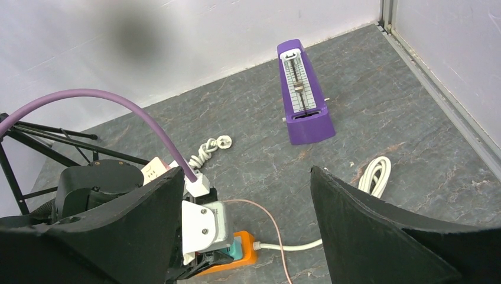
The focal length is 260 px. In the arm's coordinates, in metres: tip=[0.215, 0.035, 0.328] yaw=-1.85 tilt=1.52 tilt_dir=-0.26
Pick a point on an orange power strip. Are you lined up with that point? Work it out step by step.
Orange power strip: pixel (249, 258)
Going straight down, the gripper lands at: (323, 270)
Gap right in the image: about -0.112 m
Gap up in the image: about 0.021 m
Image right, in the arm's axes = (cos(yaw), sin(yaw)) = (cos(-1.85), sin(-1.85)) = (-0.276, -0.961)
Image up, in the arm's axes = (-sin(yaw), cos(yaw)) = (0.961, -0.276)
Move = gap right * image right + gap up * image up = -0.112 * (-0.276, -0.961) + 0.021 * (0.961, -0.276) = (0.051, 0.102) m
Goal = tip + move = (0.215, 0.035) + (0.051, 0.102) = (0.266, 0.137) m
Length of the move = sqrt(0.051^2 + 0.102^2) = 0.114 m
Lined up (within 0.02 m)? 0.114 >= 0.02, so no
